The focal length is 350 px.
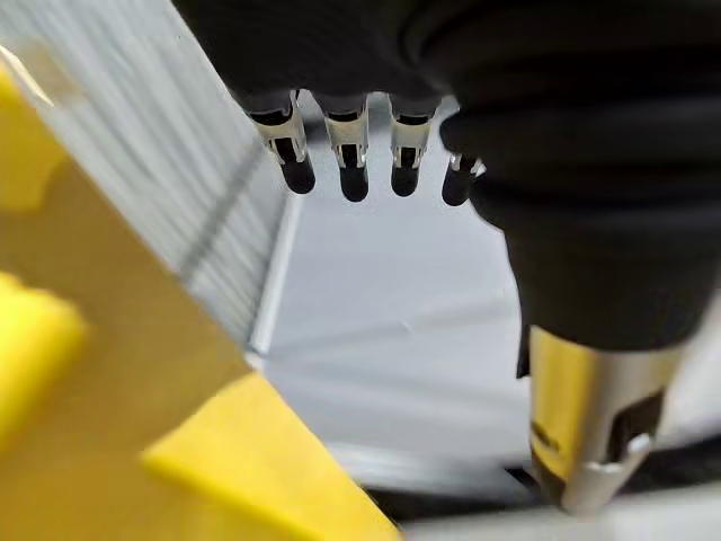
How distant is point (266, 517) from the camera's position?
11.0 centimetres

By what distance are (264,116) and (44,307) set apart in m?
0.101

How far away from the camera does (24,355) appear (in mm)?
68

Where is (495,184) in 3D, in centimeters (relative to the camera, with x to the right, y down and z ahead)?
(2.3, -1.9, 6.3)

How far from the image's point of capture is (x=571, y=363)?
0.217 feet

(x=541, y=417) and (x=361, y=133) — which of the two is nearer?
(x=541, y=417)

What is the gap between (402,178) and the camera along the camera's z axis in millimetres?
212

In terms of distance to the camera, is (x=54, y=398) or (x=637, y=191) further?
(x=54, y=398)

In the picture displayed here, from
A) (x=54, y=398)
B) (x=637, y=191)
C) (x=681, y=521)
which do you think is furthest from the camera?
(x=681, y=521)

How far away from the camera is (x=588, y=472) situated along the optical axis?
0.259ft

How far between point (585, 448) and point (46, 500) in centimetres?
11.0

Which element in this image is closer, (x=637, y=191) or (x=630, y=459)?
(x=637, y=191)

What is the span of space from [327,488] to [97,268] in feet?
0.363

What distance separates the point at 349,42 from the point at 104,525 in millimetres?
114

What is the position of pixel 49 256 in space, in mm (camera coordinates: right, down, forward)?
(-65, -7, 71)

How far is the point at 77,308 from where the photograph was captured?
2.99 inches

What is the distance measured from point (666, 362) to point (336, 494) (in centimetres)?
12.4

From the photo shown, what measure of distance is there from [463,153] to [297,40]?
0.039 meters

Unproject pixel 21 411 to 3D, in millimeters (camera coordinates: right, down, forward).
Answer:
(-66, 23, 67)

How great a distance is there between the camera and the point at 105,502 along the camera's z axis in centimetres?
7.9

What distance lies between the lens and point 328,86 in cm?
8.3

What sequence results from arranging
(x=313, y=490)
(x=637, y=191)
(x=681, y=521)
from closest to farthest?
(x=637, y=191), (x=313, y=490), (x=681, y=521)

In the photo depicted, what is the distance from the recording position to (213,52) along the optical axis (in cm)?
7.8
